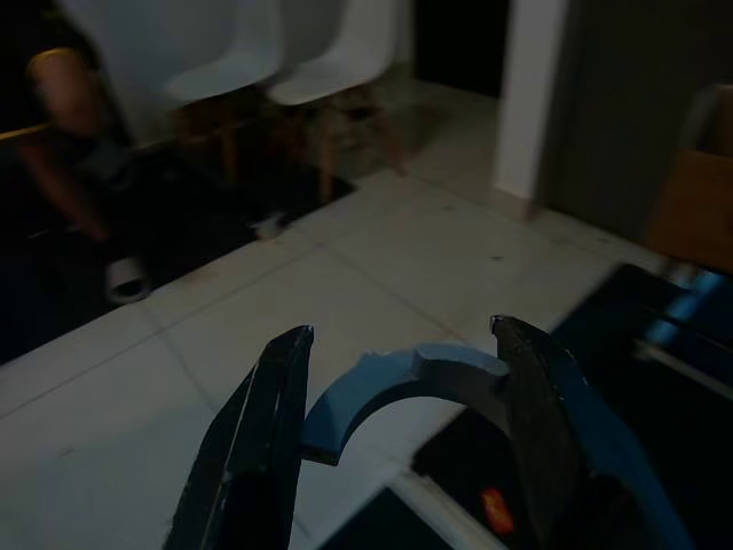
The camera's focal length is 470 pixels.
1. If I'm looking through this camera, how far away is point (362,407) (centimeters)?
9.4
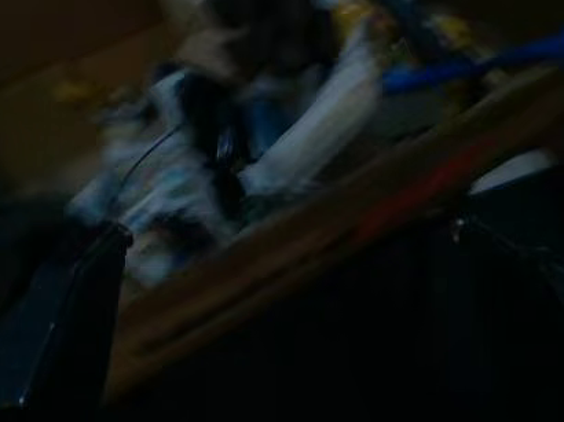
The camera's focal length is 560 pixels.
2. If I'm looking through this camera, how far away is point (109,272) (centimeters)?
9.6
